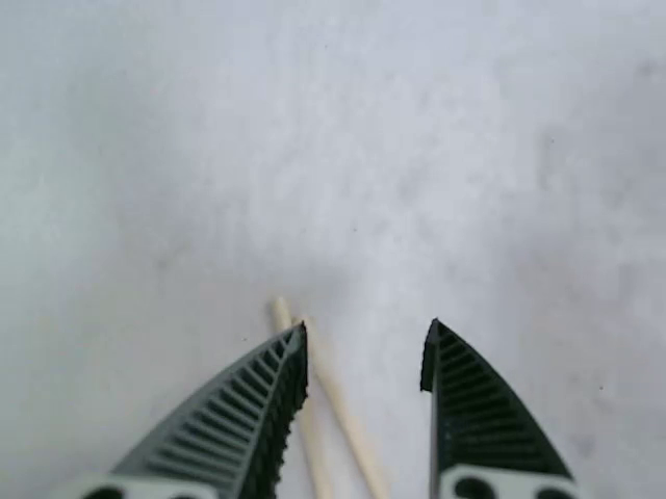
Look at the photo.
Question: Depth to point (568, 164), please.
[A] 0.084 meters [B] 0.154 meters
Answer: [B]

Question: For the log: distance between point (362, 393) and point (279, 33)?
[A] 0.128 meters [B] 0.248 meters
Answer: [A]

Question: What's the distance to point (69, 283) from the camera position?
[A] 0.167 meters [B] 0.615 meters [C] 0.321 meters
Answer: [A]

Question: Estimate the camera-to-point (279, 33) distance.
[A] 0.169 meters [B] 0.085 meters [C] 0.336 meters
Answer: [A]

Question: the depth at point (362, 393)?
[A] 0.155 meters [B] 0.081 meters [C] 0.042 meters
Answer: [A]

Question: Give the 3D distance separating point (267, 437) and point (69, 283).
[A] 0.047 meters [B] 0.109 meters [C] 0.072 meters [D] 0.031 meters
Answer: [B]

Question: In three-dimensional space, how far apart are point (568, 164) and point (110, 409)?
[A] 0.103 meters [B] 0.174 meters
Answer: [B]

